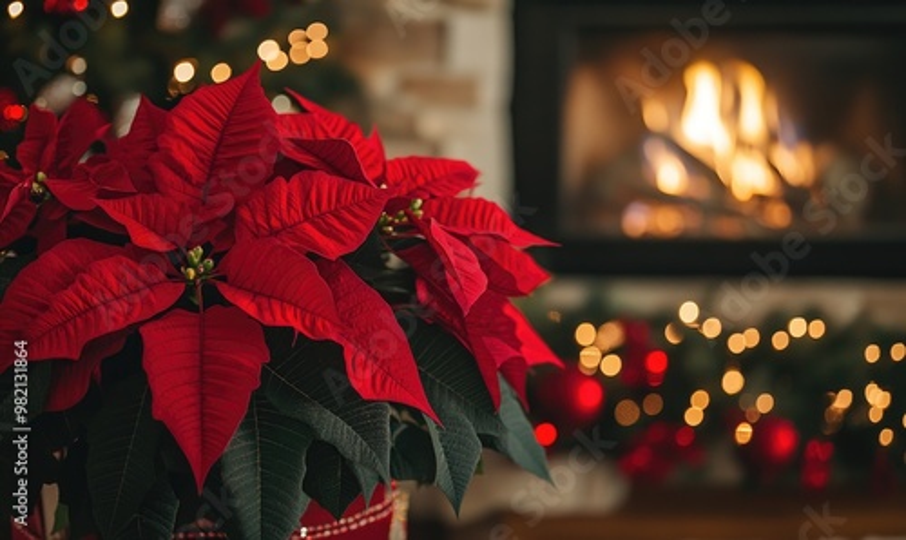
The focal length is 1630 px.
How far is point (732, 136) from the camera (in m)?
2.15
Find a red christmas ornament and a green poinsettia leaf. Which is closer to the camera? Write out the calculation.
Red christmas ornament: at (772, 446), depth ≈ 190.8 cm
Green poinsettia leaf: at (453, 408), depth ≈ 103.6 cm
Compare the depths: 103.6 < 190.8
Answer: green poinsettia leaf
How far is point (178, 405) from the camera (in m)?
0.98
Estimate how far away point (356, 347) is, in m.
1.00
